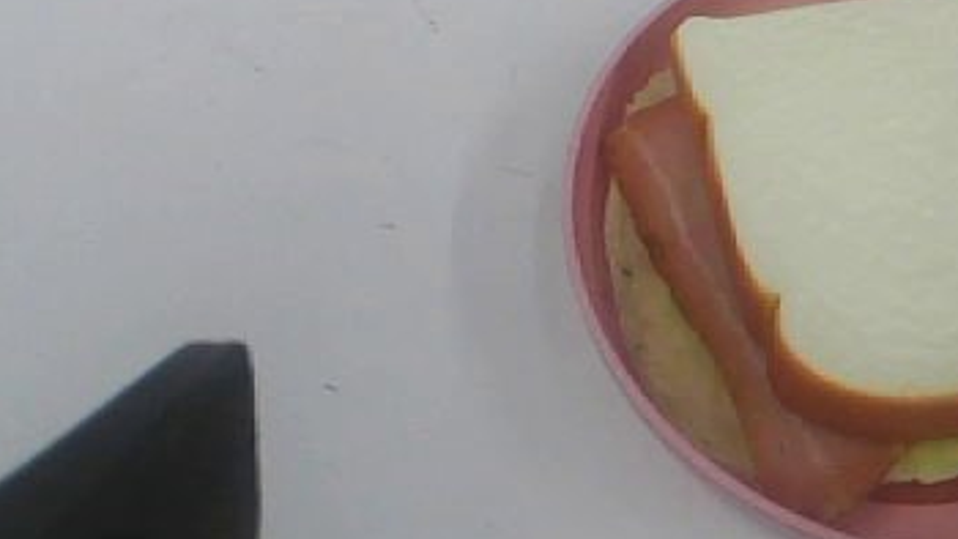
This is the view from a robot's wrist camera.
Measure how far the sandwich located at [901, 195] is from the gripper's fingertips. 251 millimetres
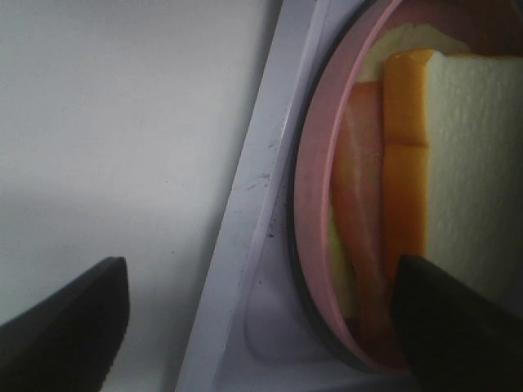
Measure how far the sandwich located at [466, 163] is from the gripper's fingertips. 133 millimetres
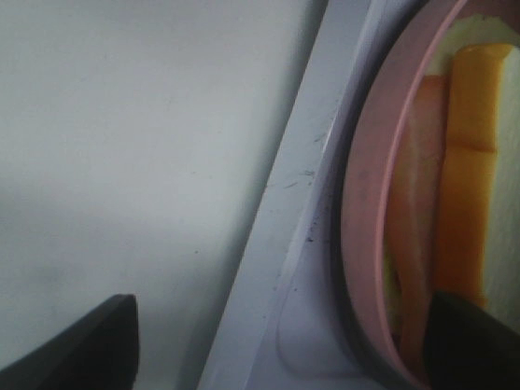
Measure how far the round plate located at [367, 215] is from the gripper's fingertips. 67 millimetres
